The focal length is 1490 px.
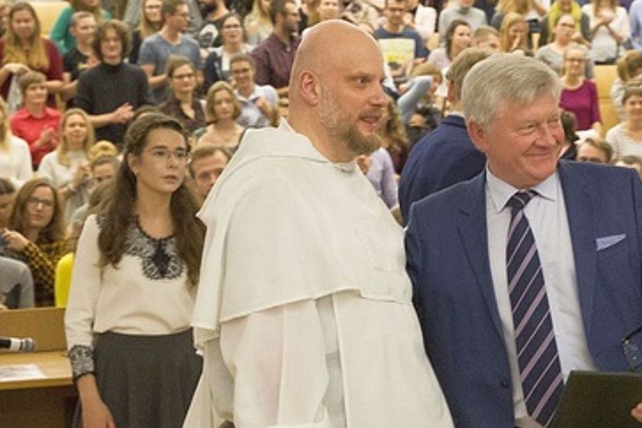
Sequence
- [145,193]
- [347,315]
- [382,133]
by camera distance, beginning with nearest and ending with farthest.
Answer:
1. [347,315]
2. [145,193]
3. [382,133]

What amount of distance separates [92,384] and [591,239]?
6.36 feet

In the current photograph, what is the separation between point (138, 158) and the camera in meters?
4.42

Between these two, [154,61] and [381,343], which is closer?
[381,343]

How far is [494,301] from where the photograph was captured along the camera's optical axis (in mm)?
2988

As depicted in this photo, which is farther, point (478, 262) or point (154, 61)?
point (154, 61)

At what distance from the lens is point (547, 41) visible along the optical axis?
12.4 m

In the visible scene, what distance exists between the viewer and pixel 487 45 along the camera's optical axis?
10229 mm

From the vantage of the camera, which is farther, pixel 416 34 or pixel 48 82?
pixel 416 34

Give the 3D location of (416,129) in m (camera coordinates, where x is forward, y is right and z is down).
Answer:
(9.71, 0.62, -0.55)

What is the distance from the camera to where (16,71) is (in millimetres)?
9570

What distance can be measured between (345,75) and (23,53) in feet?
24.1

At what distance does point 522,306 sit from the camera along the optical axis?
2987 millimetres

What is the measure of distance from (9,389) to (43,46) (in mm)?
5111

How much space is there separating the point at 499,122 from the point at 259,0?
851cm

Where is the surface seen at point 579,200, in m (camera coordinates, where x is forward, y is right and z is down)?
(3.06, 0.54, -0.03)

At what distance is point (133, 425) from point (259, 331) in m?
1.83

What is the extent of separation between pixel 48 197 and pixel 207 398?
3.94m

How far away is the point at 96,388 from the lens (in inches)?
176

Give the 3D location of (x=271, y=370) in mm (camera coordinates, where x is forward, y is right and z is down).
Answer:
(2738, -90, 286)

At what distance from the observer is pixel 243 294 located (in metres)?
2.75

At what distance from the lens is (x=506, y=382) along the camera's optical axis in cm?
296

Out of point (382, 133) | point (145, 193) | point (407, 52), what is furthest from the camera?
point (407, 52)
